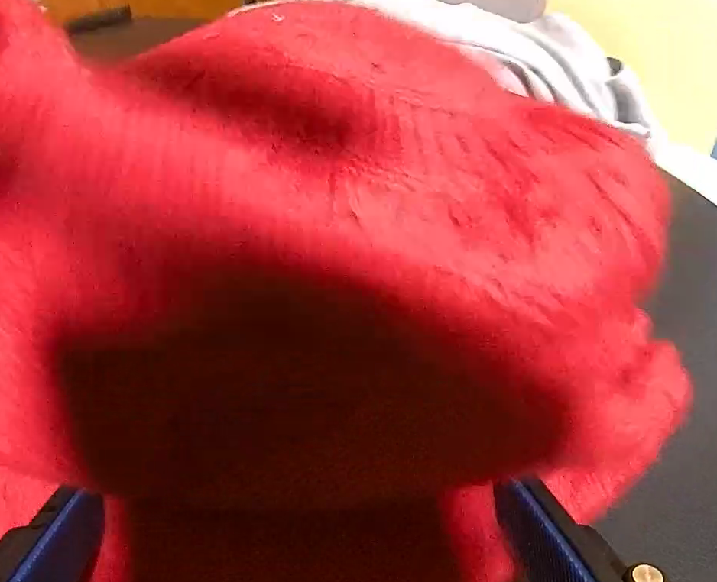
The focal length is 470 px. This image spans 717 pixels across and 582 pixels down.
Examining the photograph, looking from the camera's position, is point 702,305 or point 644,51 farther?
point 644,51

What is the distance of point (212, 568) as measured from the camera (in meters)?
0.104

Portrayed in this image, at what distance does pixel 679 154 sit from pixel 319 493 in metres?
0.748

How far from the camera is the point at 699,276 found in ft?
0.749

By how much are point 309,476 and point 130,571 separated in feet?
0.186

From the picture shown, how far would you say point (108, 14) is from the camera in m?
0.745

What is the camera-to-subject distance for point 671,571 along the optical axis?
11.4cm

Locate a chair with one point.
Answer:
(683, 29)

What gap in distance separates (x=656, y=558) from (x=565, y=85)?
2.306ft

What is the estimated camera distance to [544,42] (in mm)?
675

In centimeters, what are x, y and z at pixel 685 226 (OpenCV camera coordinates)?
(22.7, -4.9, 26.6)

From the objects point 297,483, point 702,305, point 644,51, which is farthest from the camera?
point 644,51

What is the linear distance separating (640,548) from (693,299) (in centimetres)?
15.1

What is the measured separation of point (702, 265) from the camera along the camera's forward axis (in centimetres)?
23.7

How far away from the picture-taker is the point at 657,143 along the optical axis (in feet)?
2.084

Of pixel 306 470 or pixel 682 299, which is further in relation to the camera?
pixel 682 299

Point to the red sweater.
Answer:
(241, 227)

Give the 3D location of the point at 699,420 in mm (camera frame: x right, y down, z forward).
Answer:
(149, 50, 157)

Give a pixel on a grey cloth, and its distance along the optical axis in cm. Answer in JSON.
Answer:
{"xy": [553, 45], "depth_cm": 66.9}

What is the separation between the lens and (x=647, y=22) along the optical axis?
63.2 cm
